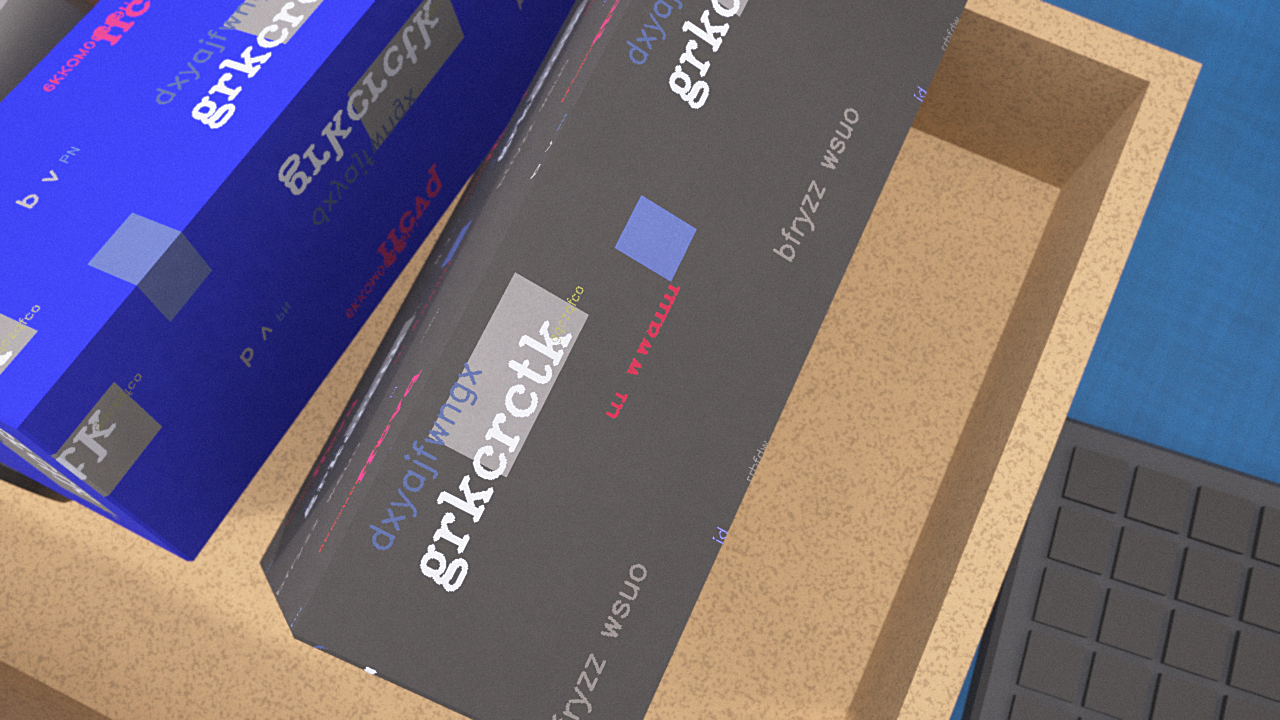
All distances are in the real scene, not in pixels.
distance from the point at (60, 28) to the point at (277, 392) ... 14.3 centimeters
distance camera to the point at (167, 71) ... 27.0 centimeters
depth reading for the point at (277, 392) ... 28.7 centimeters
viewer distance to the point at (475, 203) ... 30.1 centimeters
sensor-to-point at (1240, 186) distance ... 39.1 centimeters
